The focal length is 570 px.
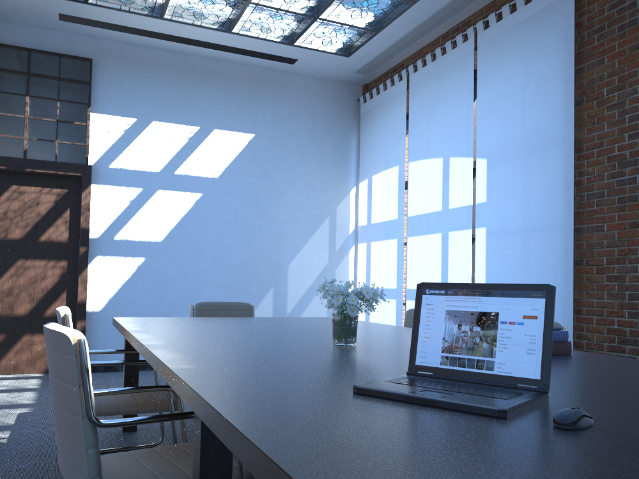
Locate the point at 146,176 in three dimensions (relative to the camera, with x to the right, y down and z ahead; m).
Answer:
(-2.13, -0.77, 7.01)

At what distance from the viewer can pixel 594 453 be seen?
0.91 metres

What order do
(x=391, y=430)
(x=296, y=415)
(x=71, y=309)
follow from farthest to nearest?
(x=71, y=309) > (x=296, y=415) > (x=391, y=430)

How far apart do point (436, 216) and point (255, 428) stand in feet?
18.1

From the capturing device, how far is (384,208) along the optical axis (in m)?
7.39

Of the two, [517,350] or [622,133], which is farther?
[622,133]

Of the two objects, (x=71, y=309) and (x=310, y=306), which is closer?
(x=71, y=309)

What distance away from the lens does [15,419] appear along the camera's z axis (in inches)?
169

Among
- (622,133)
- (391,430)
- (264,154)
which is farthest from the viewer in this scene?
(264,154)

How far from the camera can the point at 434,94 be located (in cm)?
650

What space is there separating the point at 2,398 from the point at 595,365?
5000 millimetres

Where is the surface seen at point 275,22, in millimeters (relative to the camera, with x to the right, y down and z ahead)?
(-496, -2428, 6438)

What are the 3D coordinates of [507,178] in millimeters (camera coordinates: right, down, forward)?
(1751, -568, 5319)

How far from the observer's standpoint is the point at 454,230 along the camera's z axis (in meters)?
6.00

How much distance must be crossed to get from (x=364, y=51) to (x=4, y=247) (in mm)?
4828

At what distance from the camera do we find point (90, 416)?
5.54 feet

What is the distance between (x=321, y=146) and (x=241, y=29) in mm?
1994

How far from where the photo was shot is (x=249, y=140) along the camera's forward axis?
7.58 m

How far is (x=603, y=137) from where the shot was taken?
4.47 metres

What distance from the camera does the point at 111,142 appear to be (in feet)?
22.6

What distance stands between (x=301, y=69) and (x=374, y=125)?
1248mm

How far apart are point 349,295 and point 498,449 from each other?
60.3 inches

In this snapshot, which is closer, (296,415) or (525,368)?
(296,415)
